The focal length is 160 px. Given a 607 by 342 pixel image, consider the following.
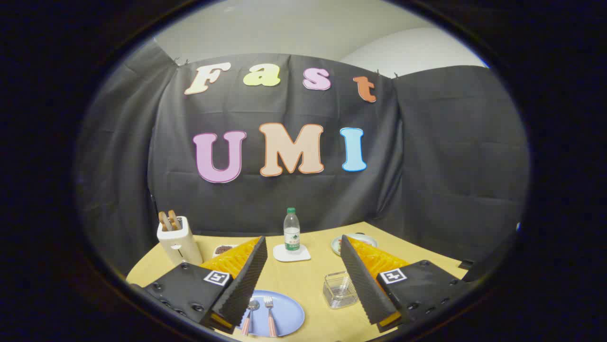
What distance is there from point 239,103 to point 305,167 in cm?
55.2

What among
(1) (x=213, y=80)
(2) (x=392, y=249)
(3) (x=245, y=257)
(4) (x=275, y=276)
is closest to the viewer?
(3) (x=245, y=257)

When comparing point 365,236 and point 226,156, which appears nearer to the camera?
point 365,236

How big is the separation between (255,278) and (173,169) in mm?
897

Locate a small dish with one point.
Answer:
(223, 249)

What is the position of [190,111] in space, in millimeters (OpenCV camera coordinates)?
(-660, -431, 620)

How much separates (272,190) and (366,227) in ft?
1.904

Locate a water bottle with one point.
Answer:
(291, 230)

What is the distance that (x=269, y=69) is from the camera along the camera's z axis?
709 mm

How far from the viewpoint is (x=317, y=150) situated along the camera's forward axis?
83.5 cm

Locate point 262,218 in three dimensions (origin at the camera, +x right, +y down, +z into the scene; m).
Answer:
(-0.241, 0.253, 0.790)

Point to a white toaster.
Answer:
(178, 242)

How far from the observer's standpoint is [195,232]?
2.246ft

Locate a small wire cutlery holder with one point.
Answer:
(339, 289)

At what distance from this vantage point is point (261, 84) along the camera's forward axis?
713 mm

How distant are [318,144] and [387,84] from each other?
964mm

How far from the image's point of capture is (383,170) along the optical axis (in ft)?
3.091

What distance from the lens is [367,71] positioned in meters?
0.913

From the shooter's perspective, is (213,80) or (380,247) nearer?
(380,247)

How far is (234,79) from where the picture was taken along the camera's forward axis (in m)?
0.666

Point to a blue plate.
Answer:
(289, 313)

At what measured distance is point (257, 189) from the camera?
2.543 ft

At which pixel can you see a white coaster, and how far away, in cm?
[286, 256], 52.7 cm
